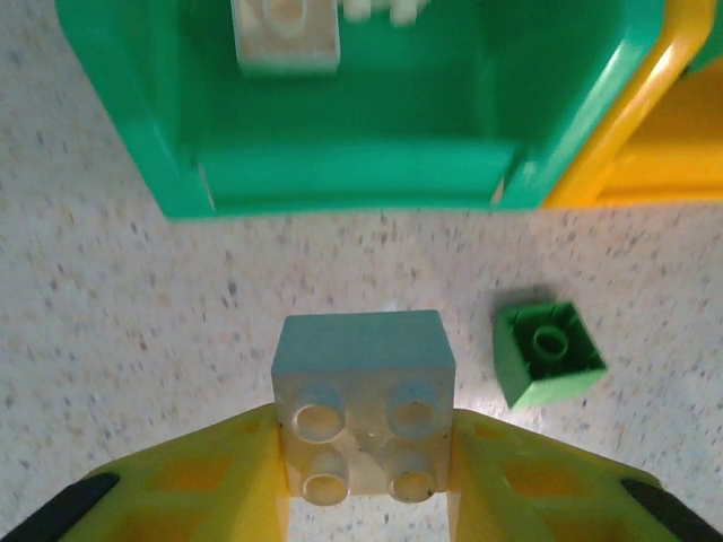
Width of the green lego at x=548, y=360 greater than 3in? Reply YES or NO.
NO
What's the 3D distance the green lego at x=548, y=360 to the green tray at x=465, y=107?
About 3.9in.
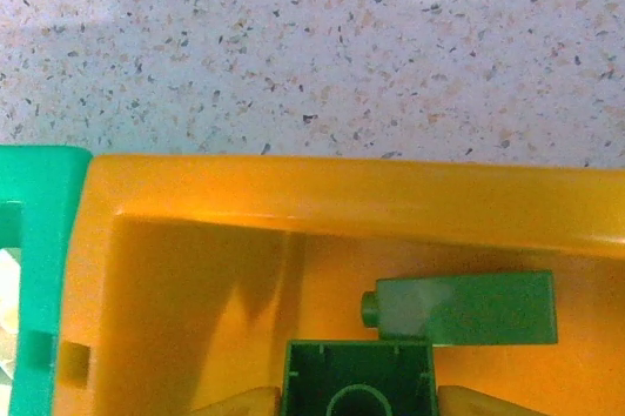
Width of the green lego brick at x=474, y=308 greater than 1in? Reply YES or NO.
NO
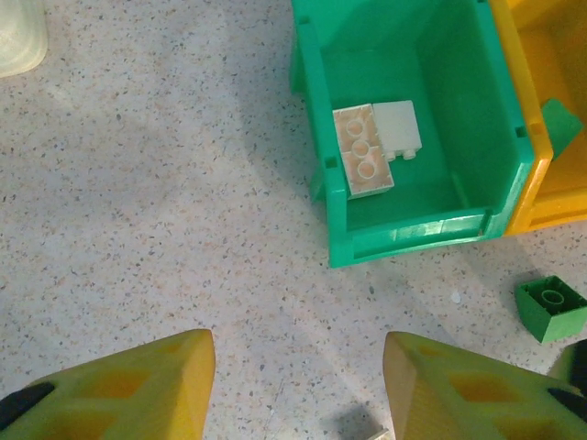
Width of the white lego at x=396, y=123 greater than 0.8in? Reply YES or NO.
YES
